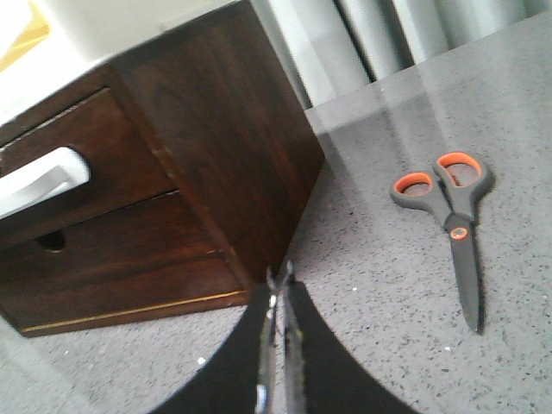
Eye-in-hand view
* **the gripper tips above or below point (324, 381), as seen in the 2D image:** above
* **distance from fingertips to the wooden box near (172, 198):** 0.208 m
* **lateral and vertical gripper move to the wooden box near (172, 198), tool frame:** left 0.075 m / down 0.038 m
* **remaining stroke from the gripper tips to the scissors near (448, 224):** 0.180 m
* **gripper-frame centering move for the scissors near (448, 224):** right 0.125 m / down 0.055 m
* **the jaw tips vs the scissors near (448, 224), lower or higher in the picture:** lower
